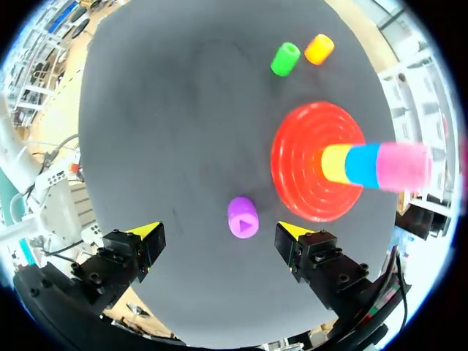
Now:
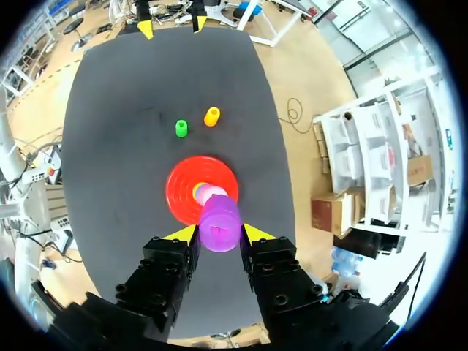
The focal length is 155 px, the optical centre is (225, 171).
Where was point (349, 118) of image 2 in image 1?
[403, 79]
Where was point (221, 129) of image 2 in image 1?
[329, 69]
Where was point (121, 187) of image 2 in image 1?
[182, 171]
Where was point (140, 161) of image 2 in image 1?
[215, 120]
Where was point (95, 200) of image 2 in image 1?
[135, 200]
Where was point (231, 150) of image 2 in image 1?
[348, 99]
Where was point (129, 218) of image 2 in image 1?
[202, 223]
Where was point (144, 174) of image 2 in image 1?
[226, 141]
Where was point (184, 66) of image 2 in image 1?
out of view
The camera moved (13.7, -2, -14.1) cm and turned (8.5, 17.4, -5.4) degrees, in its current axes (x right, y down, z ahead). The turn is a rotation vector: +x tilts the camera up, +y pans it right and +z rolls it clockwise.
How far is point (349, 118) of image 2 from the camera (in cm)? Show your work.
In image 1: (403, 79)
Lens distortion: too large to triangulate
Depth by eye ~ 107.5 cm
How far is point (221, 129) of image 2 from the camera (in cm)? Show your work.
In image 1: (329, 69)
Lens distortion: too large to triangulate
Depth by eye ~ 38.4 cm
